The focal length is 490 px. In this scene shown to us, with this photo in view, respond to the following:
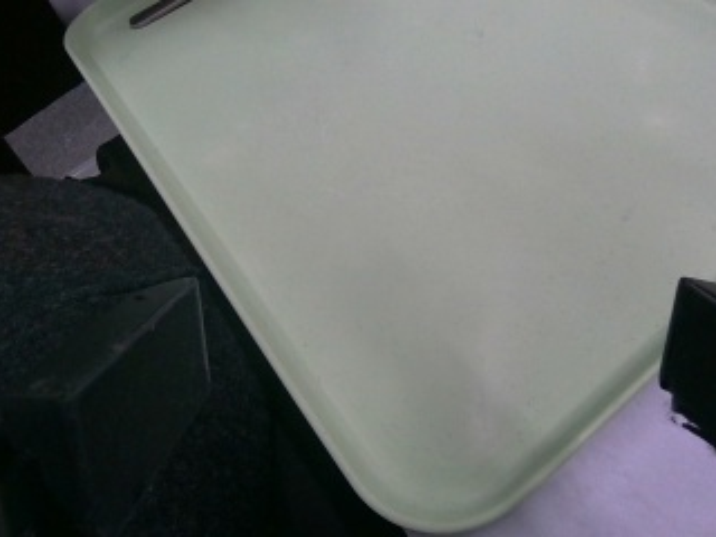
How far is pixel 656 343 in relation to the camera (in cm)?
15.7

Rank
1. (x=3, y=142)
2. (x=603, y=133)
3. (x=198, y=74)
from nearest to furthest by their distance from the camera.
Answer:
(x=603, y=133) → (x=198, y=74) → (x=3, y=142)

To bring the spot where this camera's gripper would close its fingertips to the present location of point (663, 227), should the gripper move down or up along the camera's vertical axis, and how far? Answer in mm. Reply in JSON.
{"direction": "up", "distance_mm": 24}

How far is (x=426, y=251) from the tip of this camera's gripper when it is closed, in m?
0.087

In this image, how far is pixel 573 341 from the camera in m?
0.165

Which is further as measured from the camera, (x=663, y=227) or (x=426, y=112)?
(x=426, y=112)

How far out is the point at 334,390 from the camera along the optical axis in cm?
17.9

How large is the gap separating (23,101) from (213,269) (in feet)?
4.698

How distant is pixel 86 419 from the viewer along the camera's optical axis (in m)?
0.060

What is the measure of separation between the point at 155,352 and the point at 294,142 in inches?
7.22

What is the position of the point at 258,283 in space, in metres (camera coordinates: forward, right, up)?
(0.210, -0.042, -0.006)

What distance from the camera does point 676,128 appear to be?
19.4 centimetres

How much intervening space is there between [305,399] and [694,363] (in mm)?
120

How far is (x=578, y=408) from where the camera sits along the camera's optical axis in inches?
6.08

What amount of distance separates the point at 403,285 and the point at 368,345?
2.8 centimetres

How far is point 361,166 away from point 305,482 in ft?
0.446

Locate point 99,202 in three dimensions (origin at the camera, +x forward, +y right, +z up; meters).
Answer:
(0.288, -0.148, 0.038)

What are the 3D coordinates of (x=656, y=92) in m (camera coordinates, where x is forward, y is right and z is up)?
(0.204, 0.131, 0.077)

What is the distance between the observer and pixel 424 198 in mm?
209

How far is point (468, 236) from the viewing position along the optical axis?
195 mm

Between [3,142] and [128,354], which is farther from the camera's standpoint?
[3,142]

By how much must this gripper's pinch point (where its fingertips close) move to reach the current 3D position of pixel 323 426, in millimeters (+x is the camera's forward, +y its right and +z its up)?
(52, -27, -44)

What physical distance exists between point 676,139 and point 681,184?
0.89 inches

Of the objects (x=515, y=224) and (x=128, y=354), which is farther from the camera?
(x=515, y=224)

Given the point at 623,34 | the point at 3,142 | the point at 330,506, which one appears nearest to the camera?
the point at 330,506

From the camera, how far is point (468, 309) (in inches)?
7.10

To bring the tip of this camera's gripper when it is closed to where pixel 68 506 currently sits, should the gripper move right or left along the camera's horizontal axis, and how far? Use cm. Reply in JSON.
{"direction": "left", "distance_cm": 5.1}
